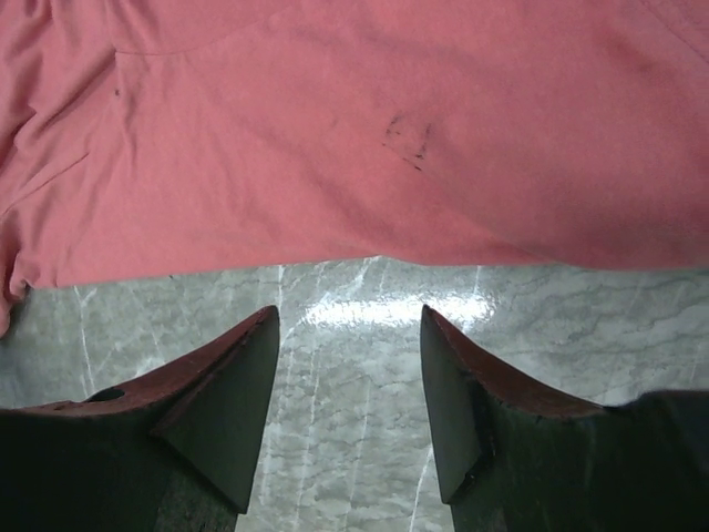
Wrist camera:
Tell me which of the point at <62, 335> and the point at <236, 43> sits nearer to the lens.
point at <236, 43>
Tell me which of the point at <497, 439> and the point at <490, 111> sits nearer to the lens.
point at <497, 439>
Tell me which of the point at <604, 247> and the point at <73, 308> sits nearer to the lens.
point at <604, 247>
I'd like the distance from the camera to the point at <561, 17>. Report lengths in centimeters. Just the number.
16.0
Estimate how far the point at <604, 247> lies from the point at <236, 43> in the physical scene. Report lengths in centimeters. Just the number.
19.8
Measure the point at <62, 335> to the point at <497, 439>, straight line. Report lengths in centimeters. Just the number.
41.0
